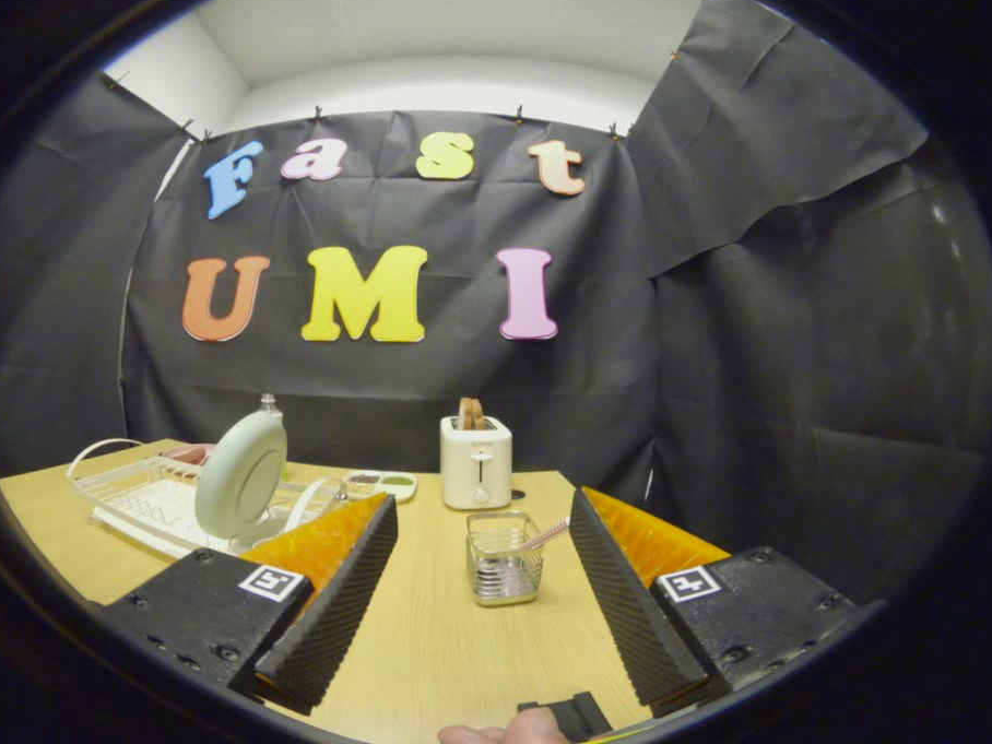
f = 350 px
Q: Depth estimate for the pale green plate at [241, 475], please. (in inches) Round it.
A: 12 inches
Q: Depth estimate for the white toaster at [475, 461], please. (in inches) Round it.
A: 22 inches
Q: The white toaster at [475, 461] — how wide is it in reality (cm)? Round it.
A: 12 centimeters
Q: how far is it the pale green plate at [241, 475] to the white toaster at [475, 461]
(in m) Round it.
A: 0.38 meters
